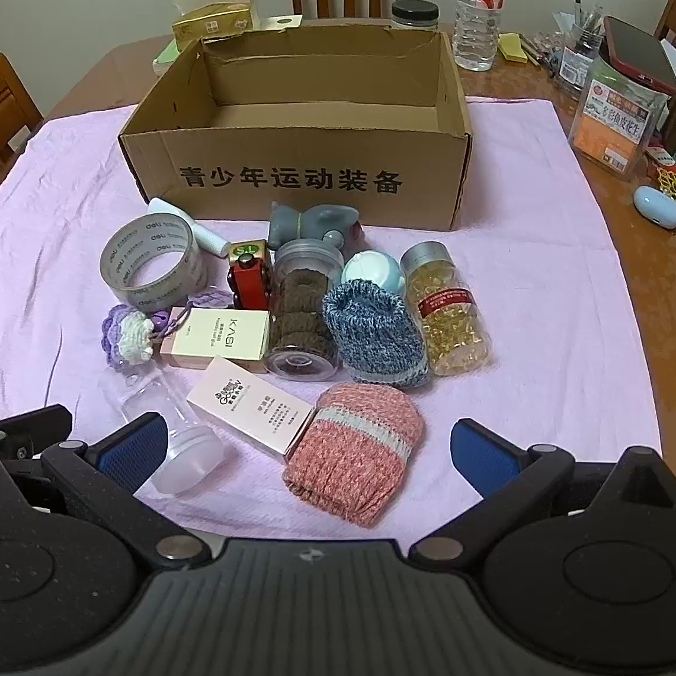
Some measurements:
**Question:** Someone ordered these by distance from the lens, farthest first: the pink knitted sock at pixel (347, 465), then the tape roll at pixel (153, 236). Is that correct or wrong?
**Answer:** wrong

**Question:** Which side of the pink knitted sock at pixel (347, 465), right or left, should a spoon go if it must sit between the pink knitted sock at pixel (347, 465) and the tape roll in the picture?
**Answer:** left

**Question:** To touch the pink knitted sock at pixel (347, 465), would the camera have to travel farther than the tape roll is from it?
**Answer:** no

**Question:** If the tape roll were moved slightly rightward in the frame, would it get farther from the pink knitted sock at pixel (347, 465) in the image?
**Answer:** no

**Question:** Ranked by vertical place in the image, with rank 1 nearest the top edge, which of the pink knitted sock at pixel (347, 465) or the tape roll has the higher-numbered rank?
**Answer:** the pink knitted sock

